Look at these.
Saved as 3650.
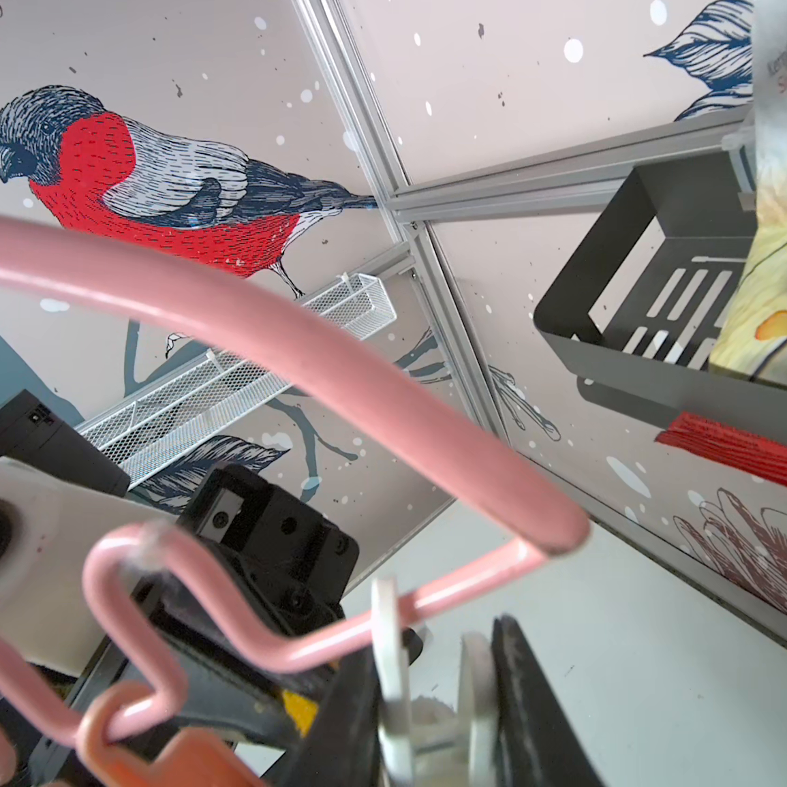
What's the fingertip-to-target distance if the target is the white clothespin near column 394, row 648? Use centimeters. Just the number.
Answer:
2.5
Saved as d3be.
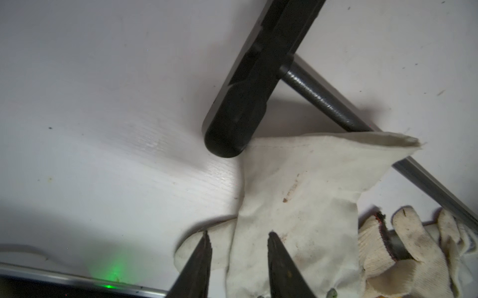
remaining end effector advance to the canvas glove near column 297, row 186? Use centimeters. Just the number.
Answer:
4.3
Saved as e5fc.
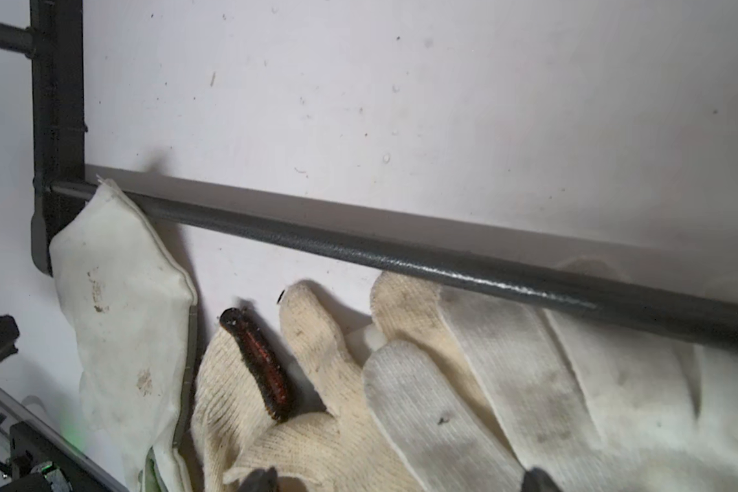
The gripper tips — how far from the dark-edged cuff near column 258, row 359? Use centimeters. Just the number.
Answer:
15.5
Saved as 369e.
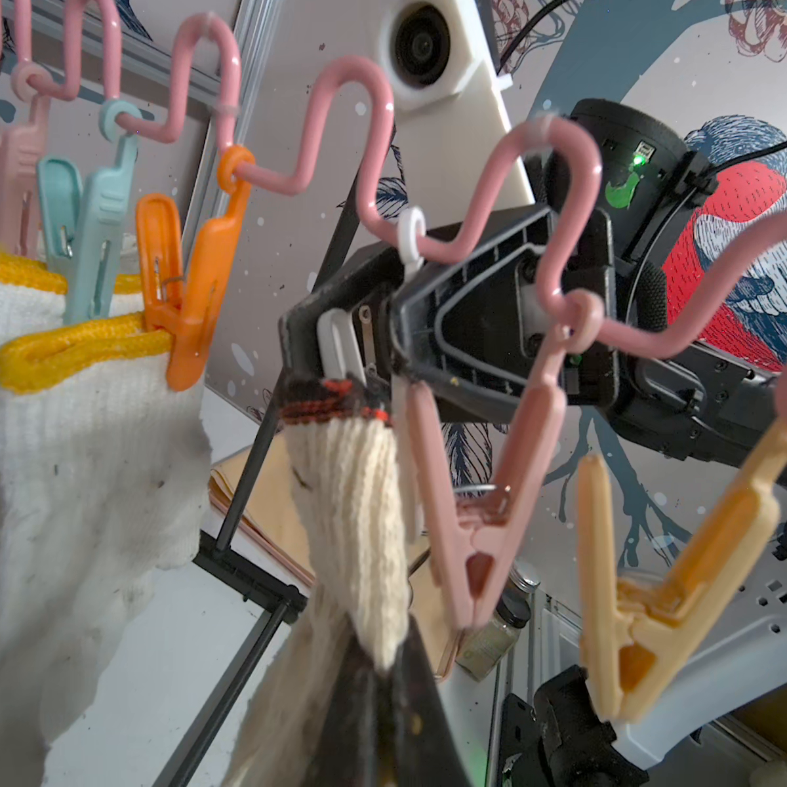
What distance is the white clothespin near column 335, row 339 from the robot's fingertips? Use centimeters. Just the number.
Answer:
6.3
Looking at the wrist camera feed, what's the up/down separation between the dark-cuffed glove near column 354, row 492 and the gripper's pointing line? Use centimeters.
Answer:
up: 4.1
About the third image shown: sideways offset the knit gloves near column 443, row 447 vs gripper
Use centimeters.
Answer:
right: 1.7
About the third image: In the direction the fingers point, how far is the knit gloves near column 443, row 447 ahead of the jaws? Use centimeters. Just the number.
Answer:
4.8
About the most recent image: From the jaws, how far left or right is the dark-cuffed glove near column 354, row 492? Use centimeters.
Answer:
left: 0.4
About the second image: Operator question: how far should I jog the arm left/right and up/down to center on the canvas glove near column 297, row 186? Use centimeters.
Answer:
right: 4.7 / up: 0.1
